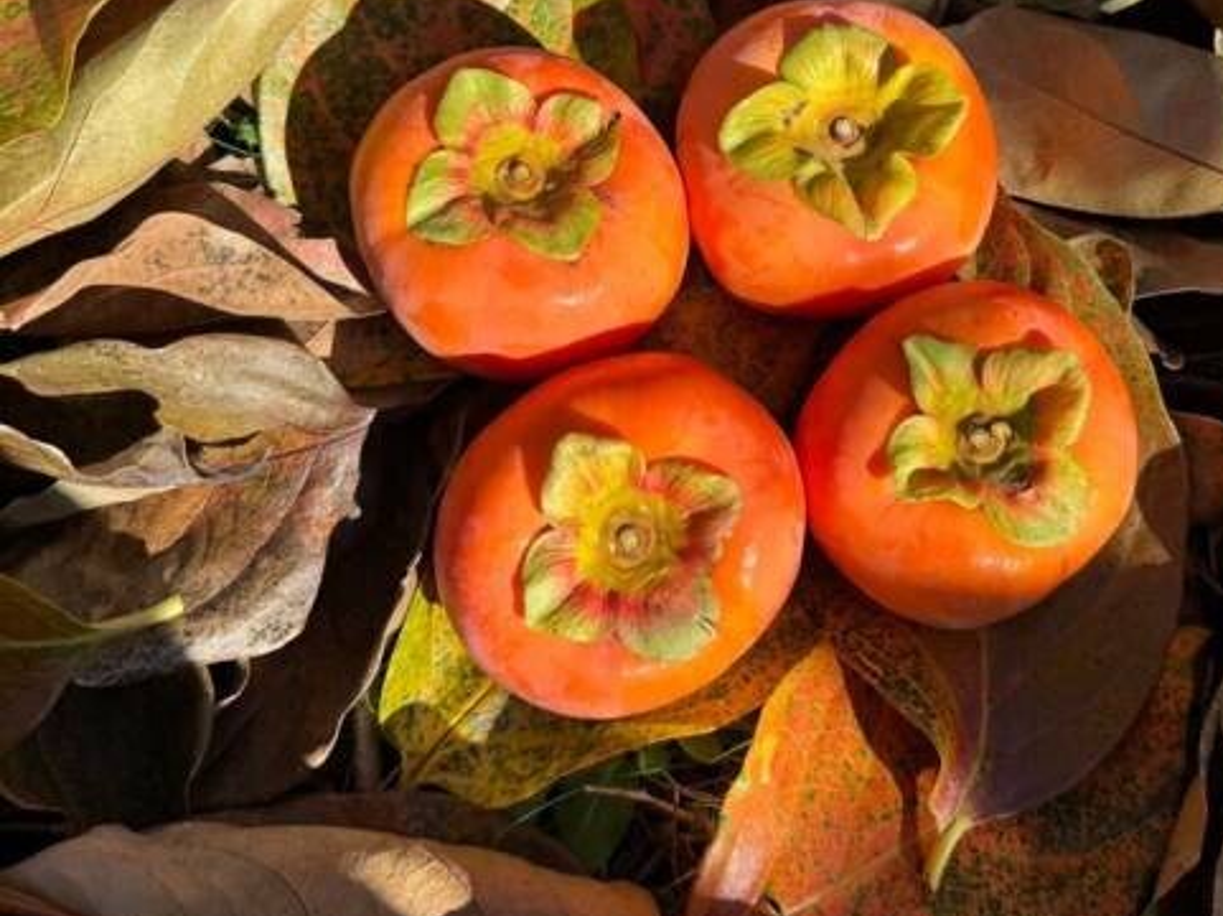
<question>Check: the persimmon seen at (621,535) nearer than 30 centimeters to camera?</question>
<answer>No</answer>
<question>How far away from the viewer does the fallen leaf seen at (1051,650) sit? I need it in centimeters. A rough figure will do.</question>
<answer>Roughly 58 centimeters.</answer>
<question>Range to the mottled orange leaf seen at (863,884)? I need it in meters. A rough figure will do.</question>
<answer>Around 0.59 meters.</answer>
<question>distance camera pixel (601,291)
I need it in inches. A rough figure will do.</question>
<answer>Around 22 inches.</answer>
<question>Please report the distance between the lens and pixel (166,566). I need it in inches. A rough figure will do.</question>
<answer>I'd say 23 inches.</answer>
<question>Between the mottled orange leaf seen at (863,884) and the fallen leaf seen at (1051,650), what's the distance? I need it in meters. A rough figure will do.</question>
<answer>Approximately 0.06 meters.</answer>
